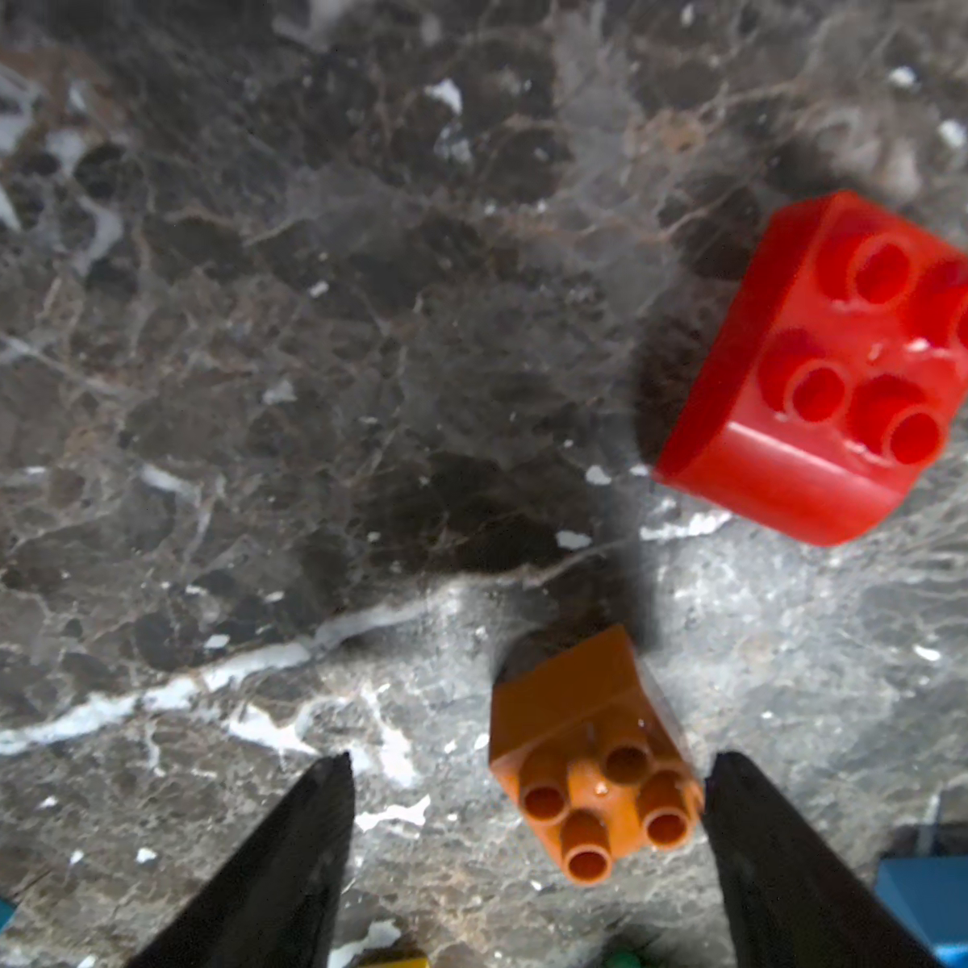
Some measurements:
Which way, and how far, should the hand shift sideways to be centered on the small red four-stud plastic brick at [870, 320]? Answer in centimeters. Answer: Right: 5.0 cm.
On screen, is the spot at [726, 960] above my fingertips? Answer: No.
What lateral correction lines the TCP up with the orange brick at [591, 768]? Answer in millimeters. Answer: Right: 12 mm.
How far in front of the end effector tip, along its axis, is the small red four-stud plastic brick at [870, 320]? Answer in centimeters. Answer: 1.5 cm.
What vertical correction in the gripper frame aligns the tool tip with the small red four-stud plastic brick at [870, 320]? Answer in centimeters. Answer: Up: 7.1 cm.
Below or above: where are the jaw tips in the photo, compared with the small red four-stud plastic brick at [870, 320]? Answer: Below.
